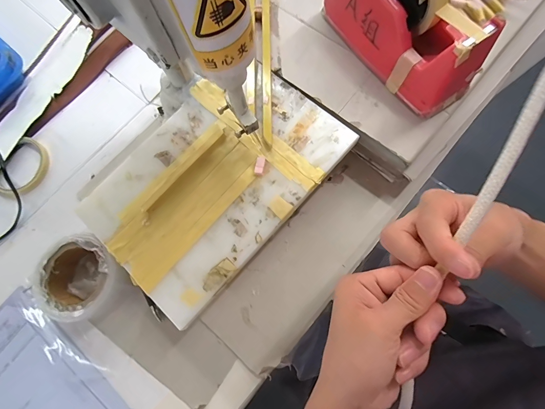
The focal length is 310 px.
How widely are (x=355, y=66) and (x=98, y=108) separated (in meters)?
0.385

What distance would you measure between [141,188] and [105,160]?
0.130 metres

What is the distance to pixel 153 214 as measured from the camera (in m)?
0.355

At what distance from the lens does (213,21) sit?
188 mm

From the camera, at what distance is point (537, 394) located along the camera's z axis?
0.781 feet

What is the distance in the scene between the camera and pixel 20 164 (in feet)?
1.462

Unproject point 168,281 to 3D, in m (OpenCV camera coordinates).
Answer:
(-0.116, 0.086, 0.339)

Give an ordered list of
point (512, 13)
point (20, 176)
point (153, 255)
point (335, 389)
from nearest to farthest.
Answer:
point (335, 389), point (153, 255), point (512, 13), point (20, 176)

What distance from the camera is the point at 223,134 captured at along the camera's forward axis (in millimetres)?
374

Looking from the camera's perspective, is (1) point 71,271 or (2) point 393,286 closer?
(2) point 393,286

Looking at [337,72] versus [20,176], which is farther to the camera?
[20,176]

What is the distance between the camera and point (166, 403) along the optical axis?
359mm

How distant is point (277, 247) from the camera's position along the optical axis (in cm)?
39.9

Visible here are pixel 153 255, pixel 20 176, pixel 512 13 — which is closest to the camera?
pixel 153 255

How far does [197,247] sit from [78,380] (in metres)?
0.222

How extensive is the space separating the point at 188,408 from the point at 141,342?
96 mm

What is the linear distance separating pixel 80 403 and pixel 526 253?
1.660ft

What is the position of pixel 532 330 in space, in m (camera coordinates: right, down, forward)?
(0.396, 0.191, 0.465)

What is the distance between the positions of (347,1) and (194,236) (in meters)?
0.321

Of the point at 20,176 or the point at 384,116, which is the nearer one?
the point at 384,116

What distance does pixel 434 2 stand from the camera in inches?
11.62

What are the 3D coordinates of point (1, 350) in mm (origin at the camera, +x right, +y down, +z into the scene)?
(-345, 186, 388)

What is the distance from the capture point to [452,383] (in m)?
0.310
